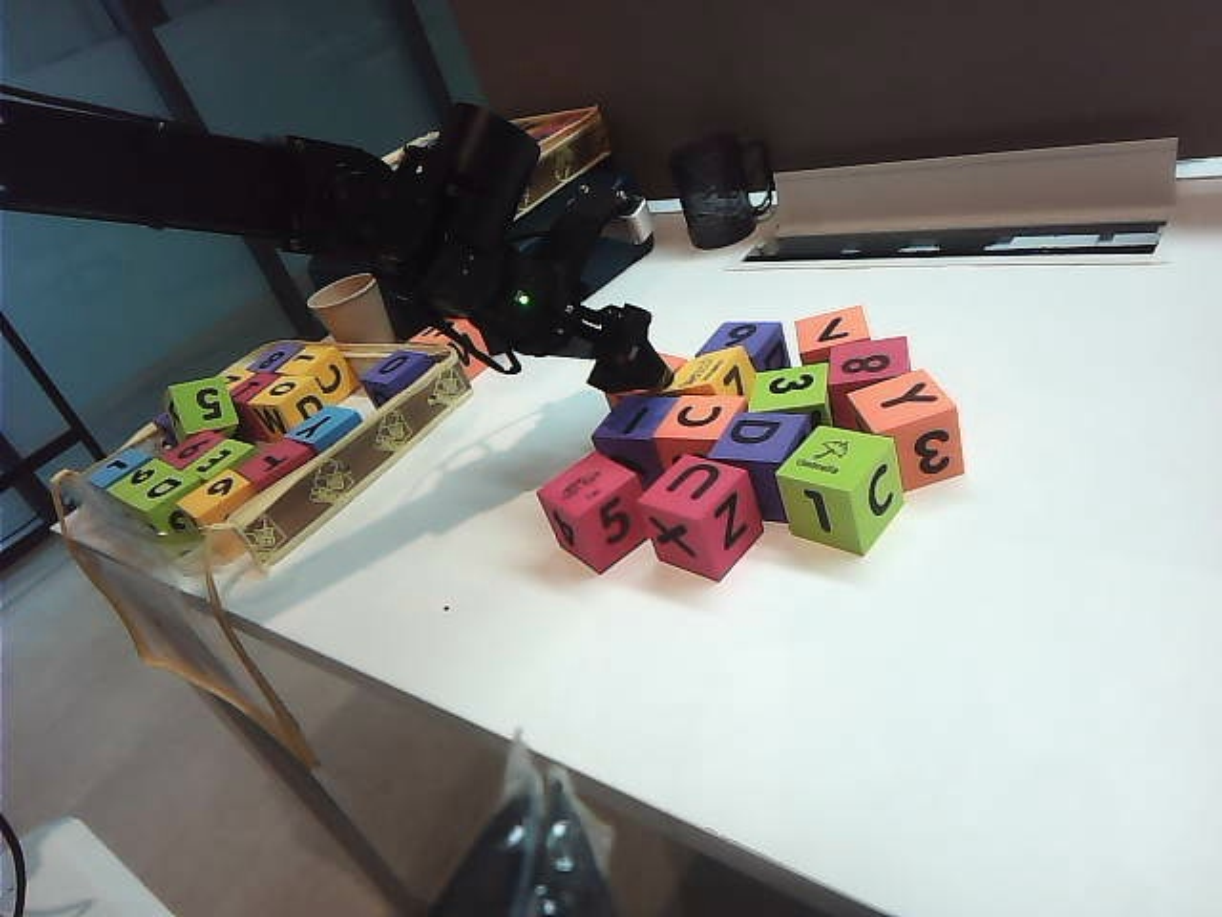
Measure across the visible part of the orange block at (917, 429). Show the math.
True size: about 6.9 cm
Endpoints: (888, 380), (946, 477)
Apparent size = sqrt((946 - 888)^2 + (477 - 380)^2) = 113 px
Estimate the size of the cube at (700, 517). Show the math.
True size: about 8.0 cm
Endpoints: (659, 558), (746, 472)
Apparent size = sqrt((746 - 659)^2 + (558 - 472)^2) = 122 px
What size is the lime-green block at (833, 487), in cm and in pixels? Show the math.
True size: about 7.8 cm
Endpoints: (778, 477), (902, 500)
Apparent size = sqrt((902 - 778)^2 + (500 - 477)^2) = 126 px
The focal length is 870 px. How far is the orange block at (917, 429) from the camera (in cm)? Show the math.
Depth = focal length * true size / apparent size = 870 * 6.9 / 113 = 53.1 cm
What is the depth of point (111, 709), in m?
1.856
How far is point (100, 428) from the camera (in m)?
2.626
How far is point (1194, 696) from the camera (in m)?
0.377
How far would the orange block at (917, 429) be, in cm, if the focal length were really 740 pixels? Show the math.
Depth = focal length * true size / apparent size = 740 * 6.9 / 113 = 45.2 cm
